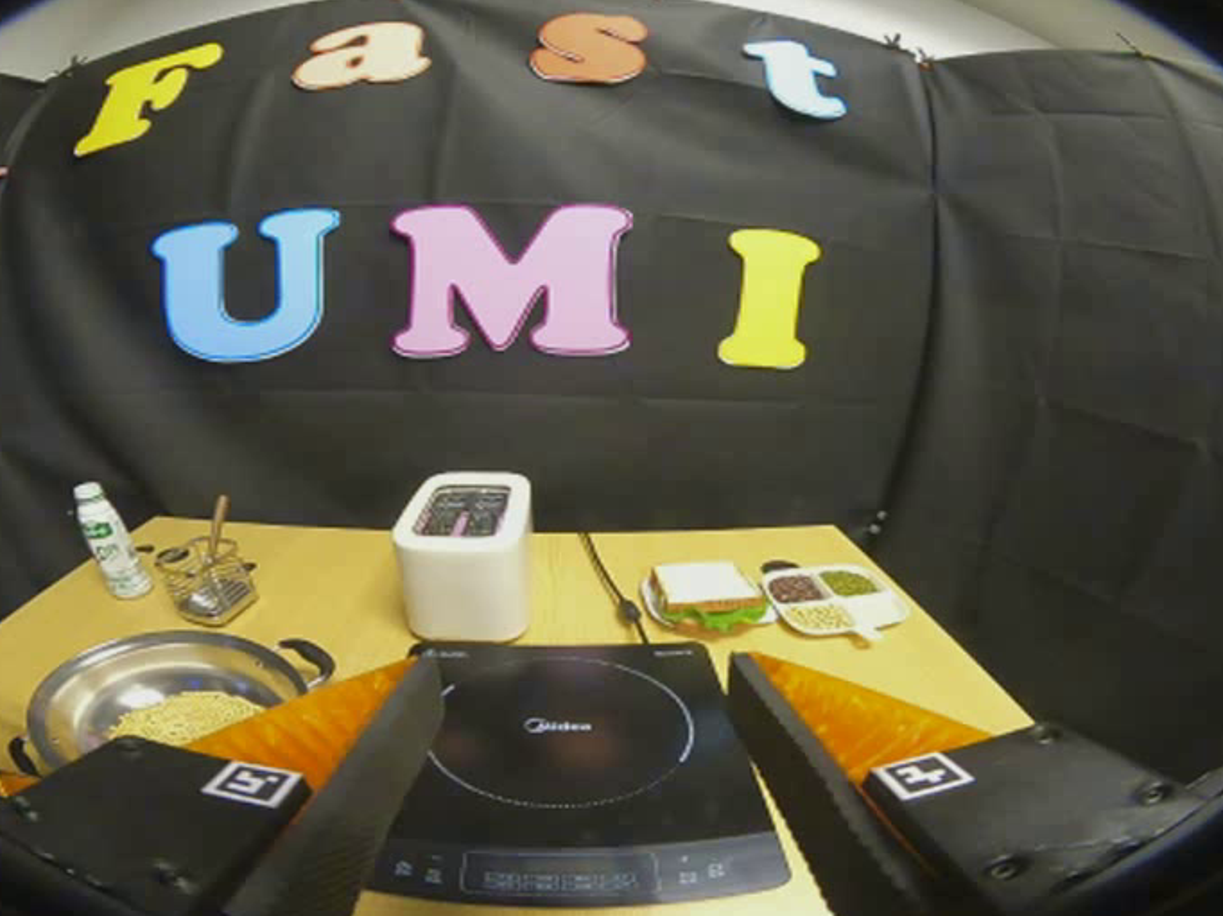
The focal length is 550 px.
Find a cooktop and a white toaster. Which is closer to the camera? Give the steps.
Cooktop: at (596, 820), depth ≈ 27.4 cm
White toaster: at (459, 533), depth ≈ 49.2 cm
Compare the depths: 27.4 < 49.2
Answer: cooktop
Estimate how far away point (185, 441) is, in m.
0.741
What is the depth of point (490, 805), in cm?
28.5
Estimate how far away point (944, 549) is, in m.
0.831
